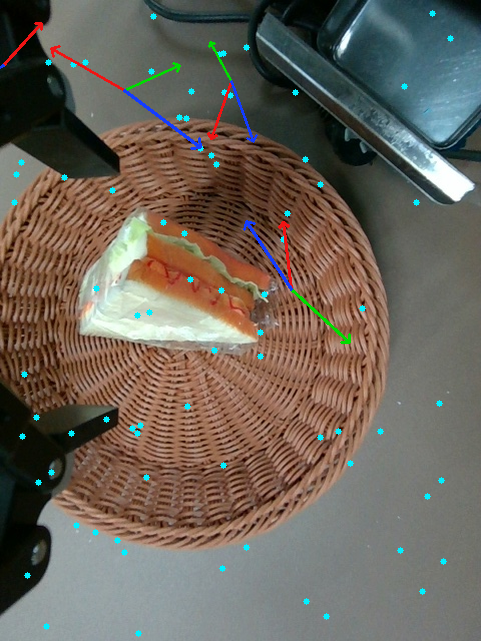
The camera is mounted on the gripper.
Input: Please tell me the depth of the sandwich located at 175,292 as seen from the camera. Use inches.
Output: Approximately 7.9 inches.
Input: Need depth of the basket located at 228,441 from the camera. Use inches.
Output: Approximately 11.8 inches.
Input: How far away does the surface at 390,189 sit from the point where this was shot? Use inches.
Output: Approximately 11.5 inches.
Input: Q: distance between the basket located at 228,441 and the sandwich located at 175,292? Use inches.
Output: Approximately 5.8 inches.
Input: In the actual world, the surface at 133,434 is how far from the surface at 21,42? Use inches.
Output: Approximately 10.4 inches.
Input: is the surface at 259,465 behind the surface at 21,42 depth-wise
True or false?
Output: True.
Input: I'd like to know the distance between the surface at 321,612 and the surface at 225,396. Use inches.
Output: Approximately 7.5 inches.
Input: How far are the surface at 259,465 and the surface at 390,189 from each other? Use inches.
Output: Approximately 9.0 inches.
